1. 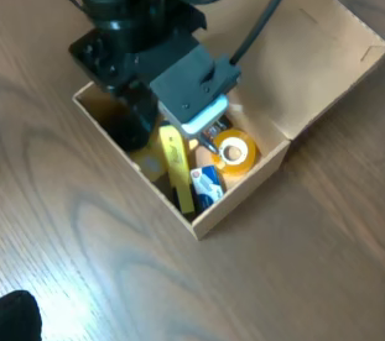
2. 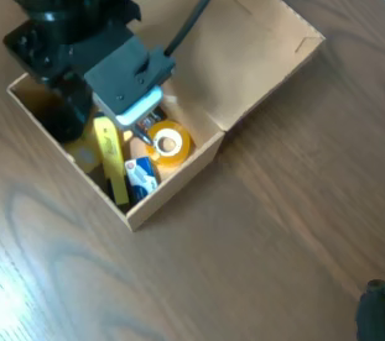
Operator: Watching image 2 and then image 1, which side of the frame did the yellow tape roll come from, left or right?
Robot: Left.
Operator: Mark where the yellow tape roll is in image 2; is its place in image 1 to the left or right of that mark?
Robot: Right.
